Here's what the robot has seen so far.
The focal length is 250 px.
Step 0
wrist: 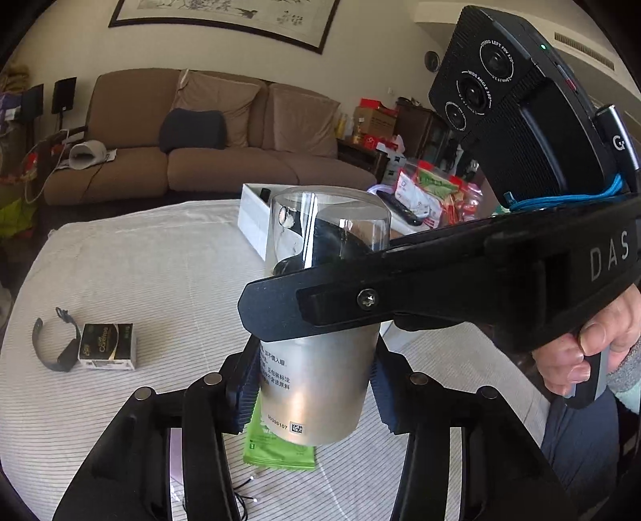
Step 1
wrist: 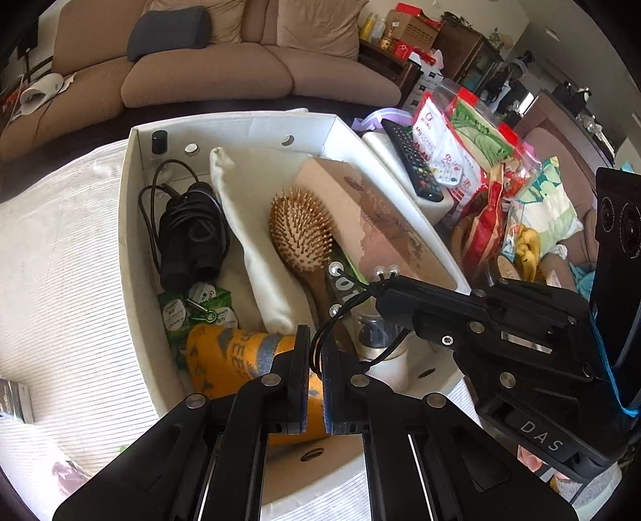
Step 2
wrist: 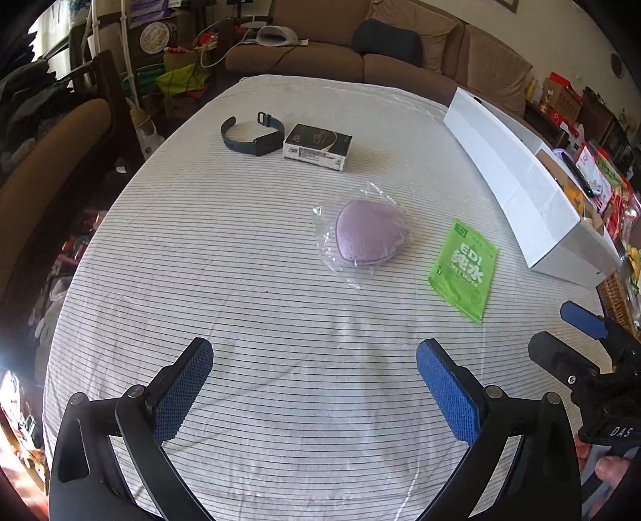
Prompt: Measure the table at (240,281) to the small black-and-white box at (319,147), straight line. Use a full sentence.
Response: Going straight from the table at (240,281) to the small black-and-white box at (319,147) covers 17.1 cm.

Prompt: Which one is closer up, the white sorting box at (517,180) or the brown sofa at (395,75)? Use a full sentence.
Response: Comparing the white sorting box at (517,180) with the brown sofa at (395,75), the nearer to the camera is the white sorting box.

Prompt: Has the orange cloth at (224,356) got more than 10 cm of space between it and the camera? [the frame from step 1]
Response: Yep.

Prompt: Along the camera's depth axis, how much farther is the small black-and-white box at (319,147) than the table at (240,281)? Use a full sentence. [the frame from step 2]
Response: The small black-and-white box at (319,147) is farther from the camera than the table at (240,281) by 6.8 cm.

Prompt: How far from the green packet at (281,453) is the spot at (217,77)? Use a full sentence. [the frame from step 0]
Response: The estimated distance from the green packet at (281,453) to the spot at (217,77) is 174.8 cm.

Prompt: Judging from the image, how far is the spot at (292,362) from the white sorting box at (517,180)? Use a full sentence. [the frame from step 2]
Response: The real-world distance between the spot at (292,362) and the white sorting box at (517,180) is approximately 35.7 cm.

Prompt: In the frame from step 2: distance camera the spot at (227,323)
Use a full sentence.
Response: The spot at (227,323) is at a depth of 16.6 cm.

